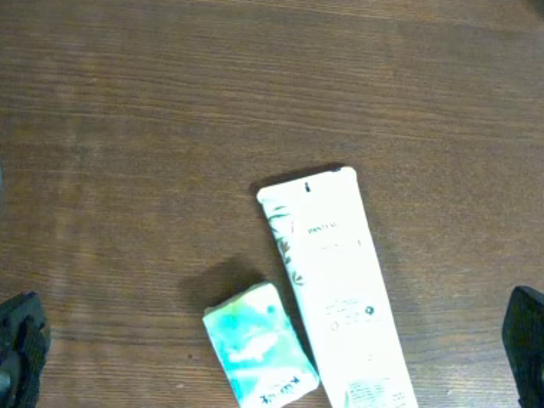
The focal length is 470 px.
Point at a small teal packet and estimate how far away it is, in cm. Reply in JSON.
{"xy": [266, 364], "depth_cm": 30.2}
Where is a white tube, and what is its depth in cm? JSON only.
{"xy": [311, 205], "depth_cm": 33.5}
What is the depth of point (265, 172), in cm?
35.9
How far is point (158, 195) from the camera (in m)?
0.347
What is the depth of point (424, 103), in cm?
38.6
